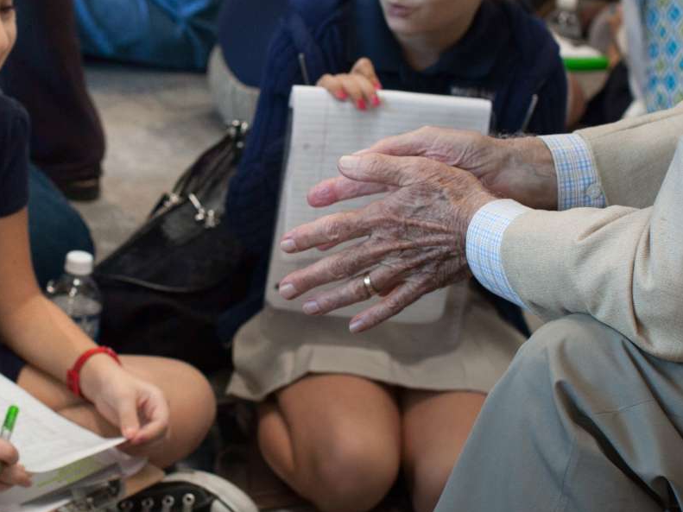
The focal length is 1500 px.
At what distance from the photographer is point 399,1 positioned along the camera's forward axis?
7.94 feet

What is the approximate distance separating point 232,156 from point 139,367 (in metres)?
0.51

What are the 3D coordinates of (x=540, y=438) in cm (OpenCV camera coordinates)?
(21, 20, 166)

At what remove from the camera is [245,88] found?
3.24 metres

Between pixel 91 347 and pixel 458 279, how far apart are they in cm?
59

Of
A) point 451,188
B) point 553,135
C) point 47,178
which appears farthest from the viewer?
point 47,178

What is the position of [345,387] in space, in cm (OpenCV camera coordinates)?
(1, 20, 229)

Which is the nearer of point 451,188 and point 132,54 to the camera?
point 451,188

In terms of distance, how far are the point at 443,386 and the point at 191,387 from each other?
396 millimetres

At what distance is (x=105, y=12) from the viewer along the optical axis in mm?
3801

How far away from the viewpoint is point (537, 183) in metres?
1.95

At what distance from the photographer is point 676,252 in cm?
152

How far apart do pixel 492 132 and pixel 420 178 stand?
0.70 m

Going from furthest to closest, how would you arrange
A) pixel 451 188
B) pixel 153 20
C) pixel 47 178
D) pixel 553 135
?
pixel 153 20 > pixel 47 178 > pixel 553 135 > pixel 451 188

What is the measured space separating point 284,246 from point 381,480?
0.61 meters

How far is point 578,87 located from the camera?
138 inches

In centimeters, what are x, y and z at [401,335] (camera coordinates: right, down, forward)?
(9, 12, 237)

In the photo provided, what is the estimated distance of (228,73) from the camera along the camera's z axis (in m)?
3.34

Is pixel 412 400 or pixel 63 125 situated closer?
pixel 412 400

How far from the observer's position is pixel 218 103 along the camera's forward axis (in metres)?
3.47

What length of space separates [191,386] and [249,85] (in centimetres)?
116

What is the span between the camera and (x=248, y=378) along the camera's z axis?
2349mm
